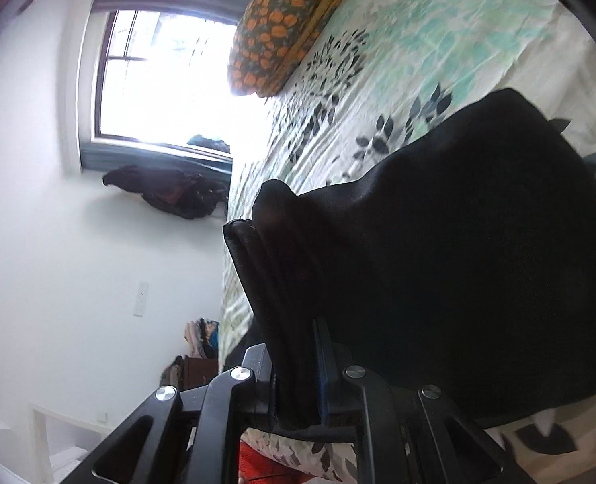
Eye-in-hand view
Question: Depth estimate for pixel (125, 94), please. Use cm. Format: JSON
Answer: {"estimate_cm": 216.5}

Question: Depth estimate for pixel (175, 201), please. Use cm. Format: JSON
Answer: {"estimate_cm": 239.0}

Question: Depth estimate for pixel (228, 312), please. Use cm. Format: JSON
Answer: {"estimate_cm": 83.8}

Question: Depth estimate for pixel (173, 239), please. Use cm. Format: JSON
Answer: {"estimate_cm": 238.6}

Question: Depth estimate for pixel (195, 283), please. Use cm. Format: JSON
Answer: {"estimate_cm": 225.3}

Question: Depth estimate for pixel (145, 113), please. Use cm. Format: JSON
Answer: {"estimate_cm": 250.3}

